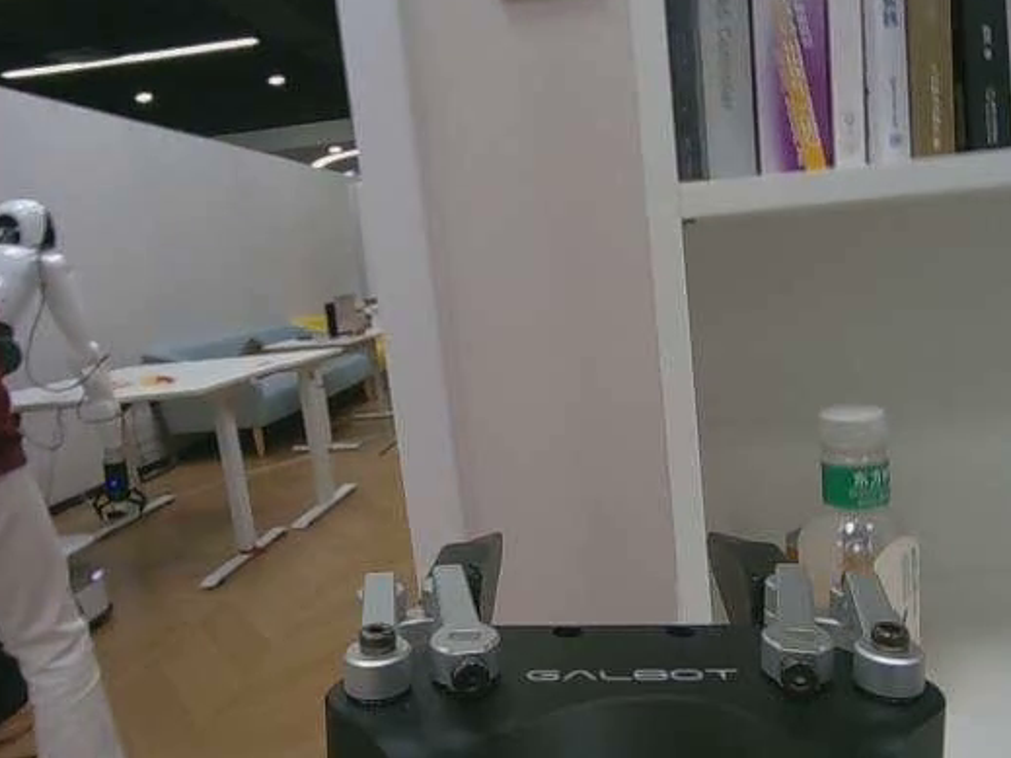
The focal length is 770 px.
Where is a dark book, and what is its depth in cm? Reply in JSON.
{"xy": [982, 32], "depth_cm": 42.7}
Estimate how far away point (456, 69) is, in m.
0.644
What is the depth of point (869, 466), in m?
0.452
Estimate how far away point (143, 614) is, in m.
2.617
